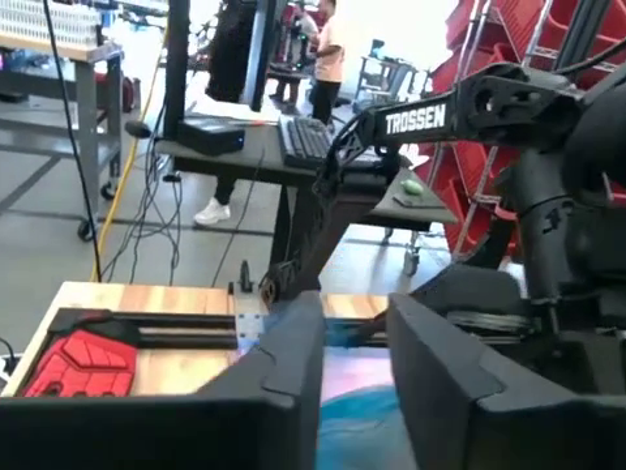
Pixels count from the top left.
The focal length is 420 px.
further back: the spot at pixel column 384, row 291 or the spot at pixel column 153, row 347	The spot at pixel column 384, row 291.
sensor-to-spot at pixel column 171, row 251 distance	2.5 m.
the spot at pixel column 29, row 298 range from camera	2.0 m.
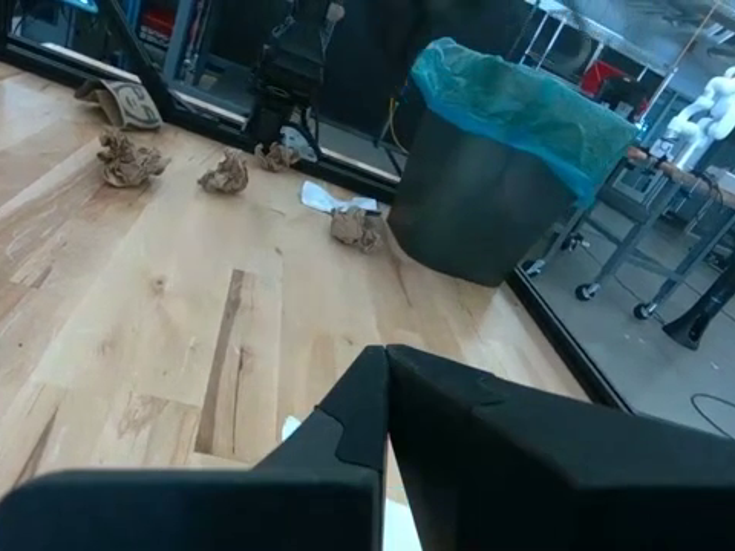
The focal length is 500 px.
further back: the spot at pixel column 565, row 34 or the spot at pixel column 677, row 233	The spot at pixel column 565, row 34.
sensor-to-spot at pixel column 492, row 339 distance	0.5 m.
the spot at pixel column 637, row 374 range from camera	2.7 m.
